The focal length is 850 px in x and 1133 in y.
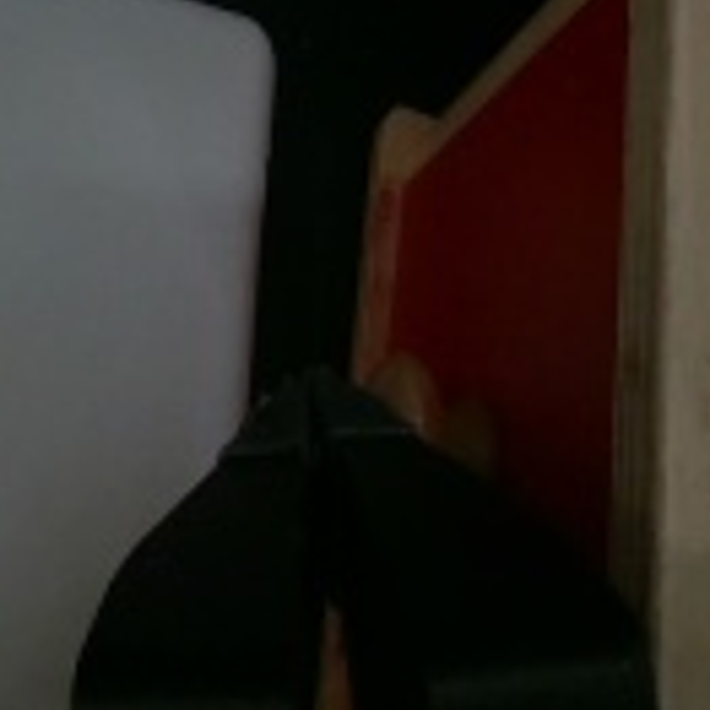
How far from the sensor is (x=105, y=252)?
0.200 m

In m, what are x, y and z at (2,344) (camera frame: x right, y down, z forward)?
(-0.081, -0.002, 0.187)

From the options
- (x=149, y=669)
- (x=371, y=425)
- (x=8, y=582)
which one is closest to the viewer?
(x=149, y=669)

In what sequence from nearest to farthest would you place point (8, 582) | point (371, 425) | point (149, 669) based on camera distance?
point (149, 669), point (371, 425), point (8, 582)

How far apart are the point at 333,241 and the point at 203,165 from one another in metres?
0.037

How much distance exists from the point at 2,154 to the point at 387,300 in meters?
0.098

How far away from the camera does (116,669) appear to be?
2.83 inches

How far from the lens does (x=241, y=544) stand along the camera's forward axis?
9.0 cm

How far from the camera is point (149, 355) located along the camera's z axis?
20.1cm

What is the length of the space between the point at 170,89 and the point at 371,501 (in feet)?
0.457

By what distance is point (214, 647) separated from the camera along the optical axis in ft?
0.244

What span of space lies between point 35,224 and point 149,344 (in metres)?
0.034

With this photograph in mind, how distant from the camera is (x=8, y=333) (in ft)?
0.617

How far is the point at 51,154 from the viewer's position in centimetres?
19.9

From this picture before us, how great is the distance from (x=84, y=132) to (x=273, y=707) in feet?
0.517

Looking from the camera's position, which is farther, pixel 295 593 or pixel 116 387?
pixel 116 387

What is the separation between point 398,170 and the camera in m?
0.226

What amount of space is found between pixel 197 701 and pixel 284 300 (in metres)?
0.150

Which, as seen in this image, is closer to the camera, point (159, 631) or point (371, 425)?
point (159, 631)

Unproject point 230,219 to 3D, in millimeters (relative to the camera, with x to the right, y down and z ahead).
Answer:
(-32, -26, 214)

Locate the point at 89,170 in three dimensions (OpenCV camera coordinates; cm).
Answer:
(-6.5, -3.4, 20.2)

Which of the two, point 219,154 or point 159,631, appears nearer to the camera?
point 159,631

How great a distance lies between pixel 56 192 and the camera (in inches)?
7.78
